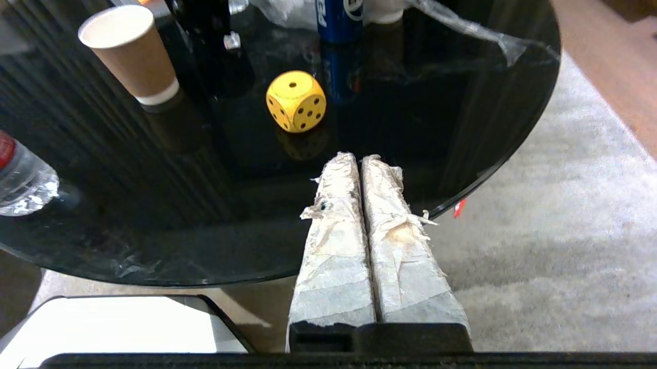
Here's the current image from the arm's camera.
<question>Set the gripper width for the yellow die located at (295, 94): how wide is it?</question>
<answer>~0.062 m</answer>
